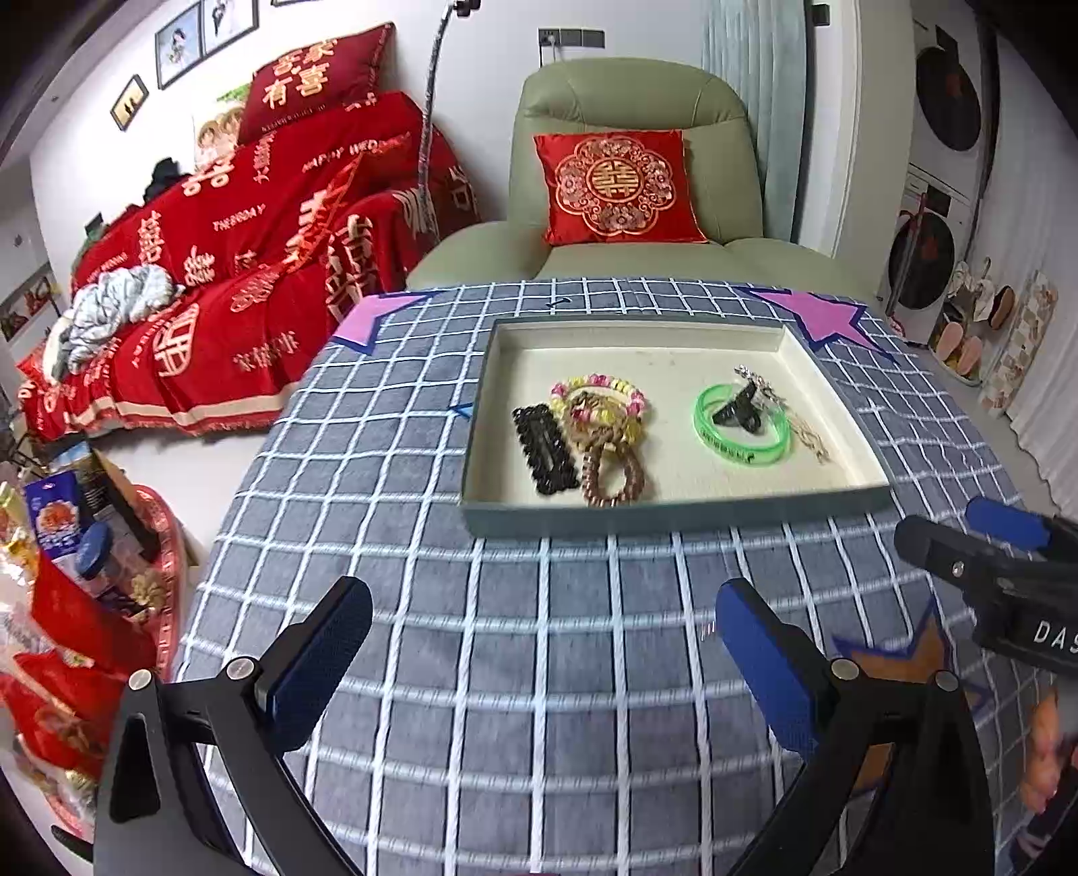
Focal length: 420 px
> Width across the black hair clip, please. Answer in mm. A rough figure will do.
Around 31 mm across.
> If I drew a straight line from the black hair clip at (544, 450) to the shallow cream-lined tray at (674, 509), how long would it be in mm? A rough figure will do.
About 100 mm.
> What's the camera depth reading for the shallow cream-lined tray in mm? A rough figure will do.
Around 218 mm.
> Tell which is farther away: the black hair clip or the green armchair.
The green armchair is further away.
